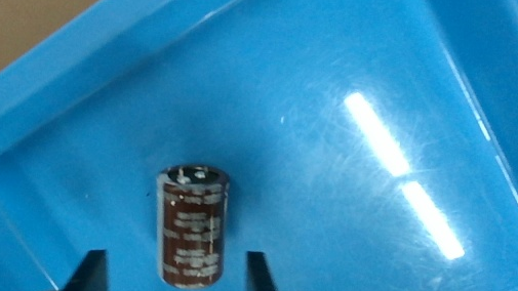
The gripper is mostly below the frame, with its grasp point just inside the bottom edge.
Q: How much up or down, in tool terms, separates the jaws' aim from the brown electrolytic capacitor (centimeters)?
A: up by 2.8
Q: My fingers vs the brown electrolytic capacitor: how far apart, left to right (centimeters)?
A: right by 0.8
